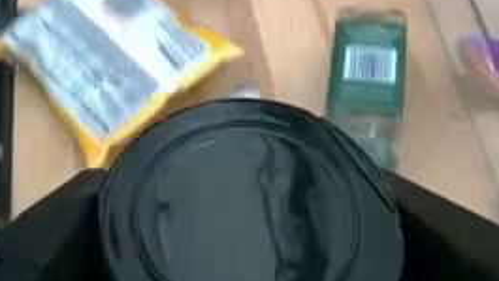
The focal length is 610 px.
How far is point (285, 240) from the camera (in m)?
0.081
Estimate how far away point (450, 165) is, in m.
0.356
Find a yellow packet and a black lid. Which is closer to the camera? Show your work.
Yellow packet: pixel (113, 55), depth ≈ 40.0 cm
Black lid: pixel (251, 217), depth ≈ 8.4 cm
Compare the depths: 8.4 < 40.0
Answer: black lid
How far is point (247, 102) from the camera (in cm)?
9.7
